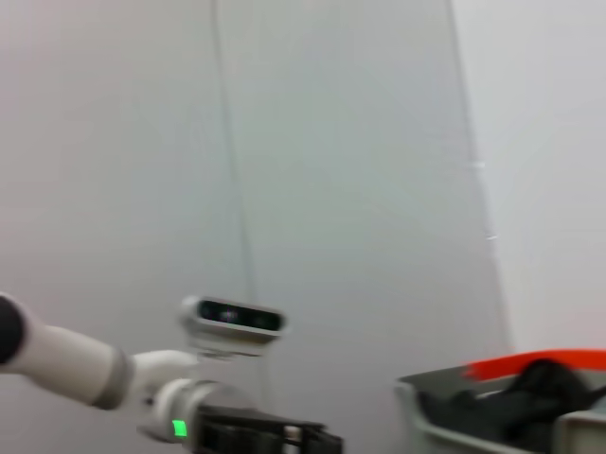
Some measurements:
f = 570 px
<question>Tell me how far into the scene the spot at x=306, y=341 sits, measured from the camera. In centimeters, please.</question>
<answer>82.8 cm.</answer>
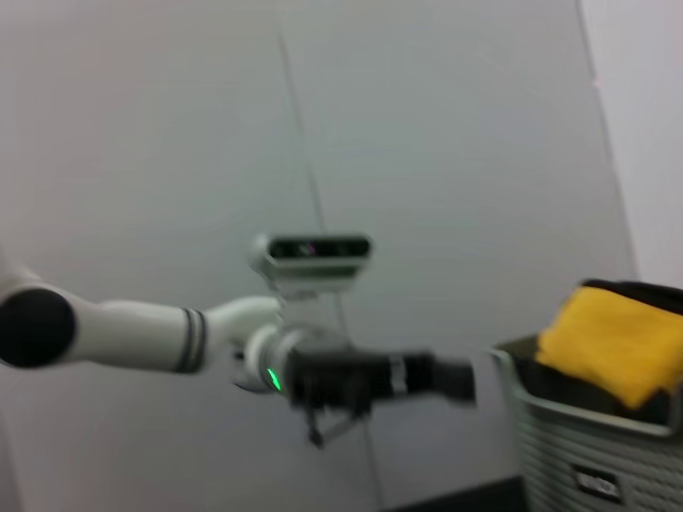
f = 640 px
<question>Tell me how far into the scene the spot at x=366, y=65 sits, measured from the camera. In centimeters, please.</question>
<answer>82.6 cm.</answer>
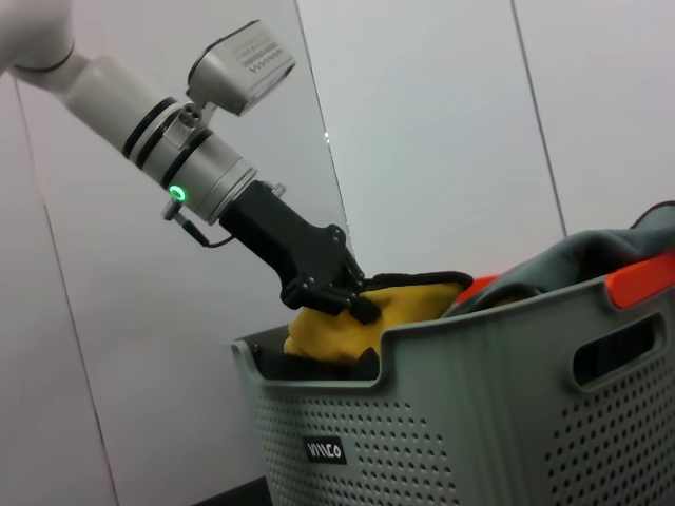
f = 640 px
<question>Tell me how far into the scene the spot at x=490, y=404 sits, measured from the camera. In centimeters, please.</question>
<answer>37.8 cm.</answer>
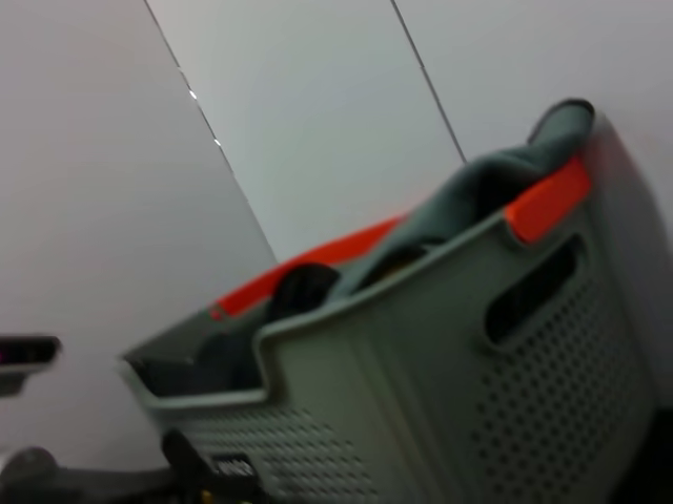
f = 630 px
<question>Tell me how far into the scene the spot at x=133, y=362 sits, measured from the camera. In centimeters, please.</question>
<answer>50.6 cm.</answer>
